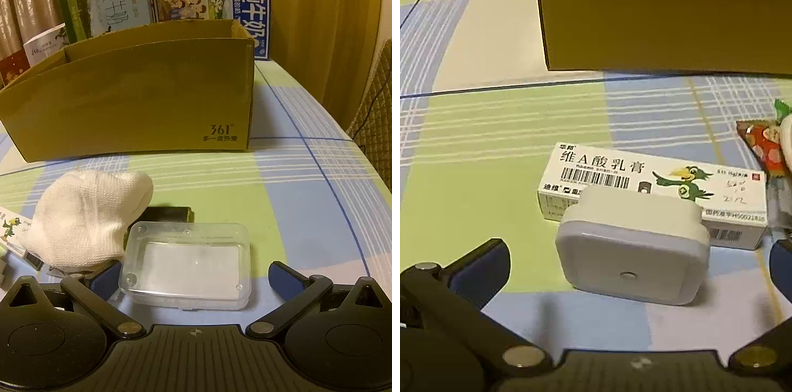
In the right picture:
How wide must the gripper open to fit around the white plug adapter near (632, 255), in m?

0.063 m.

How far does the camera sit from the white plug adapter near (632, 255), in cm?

15.7 cm.

